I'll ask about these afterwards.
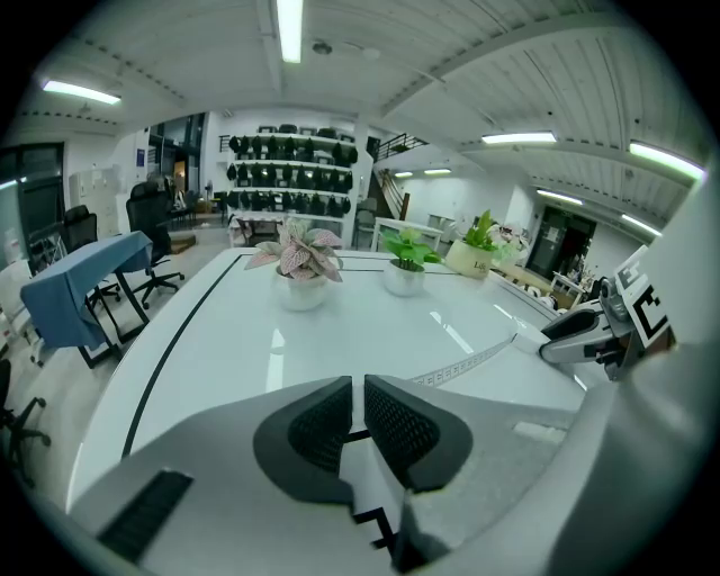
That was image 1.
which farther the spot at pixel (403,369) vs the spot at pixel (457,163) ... the spot at pixel (457,163)
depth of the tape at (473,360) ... 0.156 meters
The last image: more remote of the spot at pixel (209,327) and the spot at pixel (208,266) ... the spot at pixel (208,266)
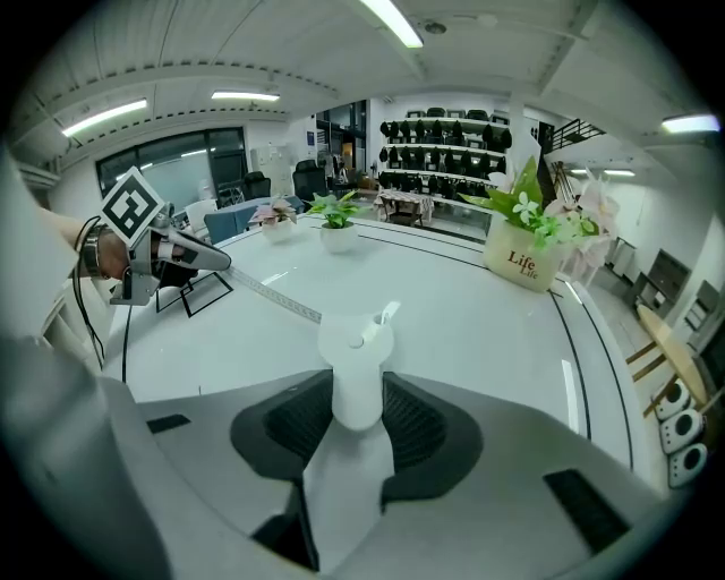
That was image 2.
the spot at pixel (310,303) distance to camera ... 0.184 meters
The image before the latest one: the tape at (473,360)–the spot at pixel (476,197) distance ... 5.497 meters
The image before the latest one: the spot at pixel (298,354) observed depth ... 0.136 meters
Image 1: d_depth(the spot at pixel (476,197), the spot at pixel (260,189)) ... 1.600 meters
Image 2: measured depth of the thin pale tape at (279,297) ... 0.191 meters
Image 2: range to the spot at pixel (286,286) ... 0.210 meters
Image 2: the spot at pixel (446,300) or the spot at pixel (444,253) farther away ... the spot at pixel (444,253)
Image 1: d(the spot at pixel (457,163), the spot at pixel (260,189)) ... 5.130 meters
